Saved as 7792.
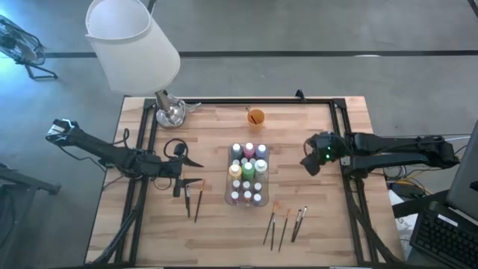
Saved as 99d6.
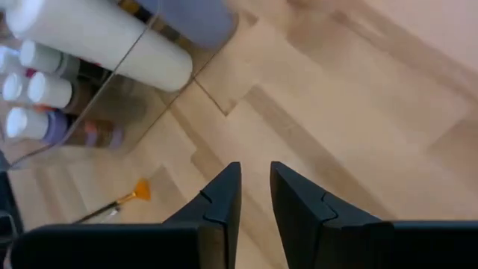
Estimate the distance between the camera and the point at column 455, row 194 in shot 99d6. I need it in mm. Maybe 151 millimetres.
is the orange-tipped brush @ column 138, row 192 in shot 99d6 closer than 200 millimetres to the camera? no
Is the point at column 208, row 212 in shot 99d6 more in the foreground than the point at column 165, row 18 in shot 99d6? yes
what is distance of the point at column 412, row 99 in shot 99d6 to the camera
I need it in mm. 166 millimetres or so.
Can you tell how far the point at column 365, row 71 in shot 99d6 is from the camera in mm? Somewhere near 182 millimetres.
